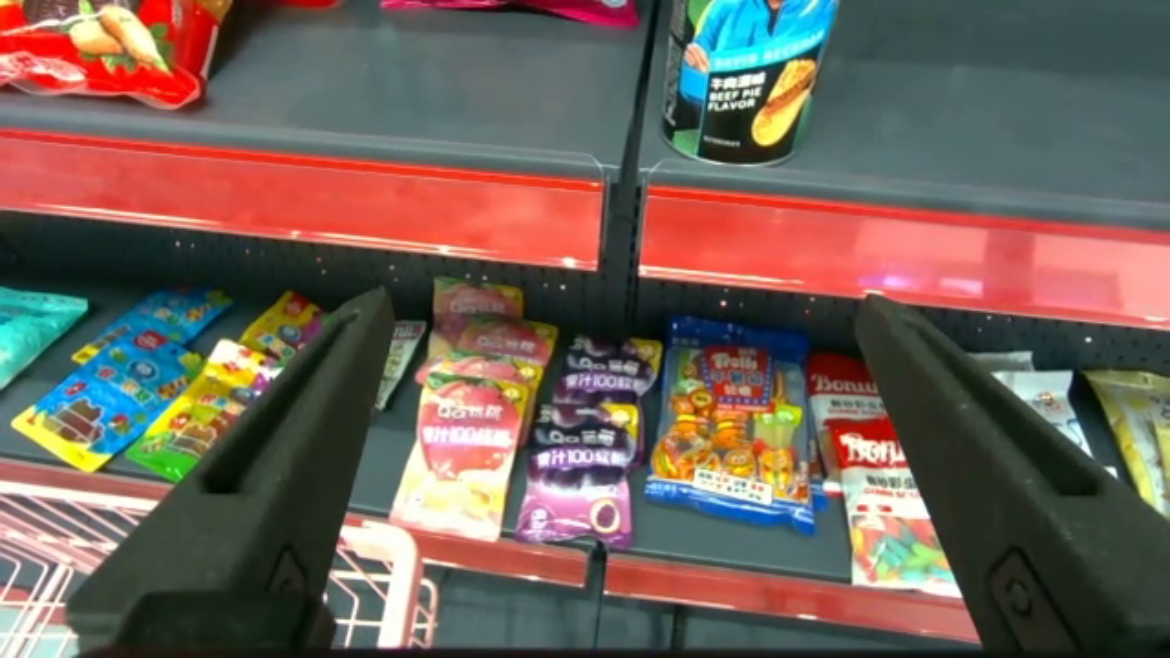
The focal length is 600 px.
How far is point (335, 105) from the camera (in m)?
0.29
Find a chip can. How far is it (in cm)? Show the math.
Pixel: (744, 48)
Edge pixels: (667, 75), (813, 84)
Size in pixels = sqrt((813 - 667)^2 + (84 - 75)^2) = 146 px
Actual size ≈ 6.0 cm
Depth = focal length * actual size / size in pixels = 600 * 6.0 / 146 = 24.7 cm
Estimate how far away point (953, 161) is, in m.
0.26
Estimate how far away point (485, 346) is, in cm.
69.3
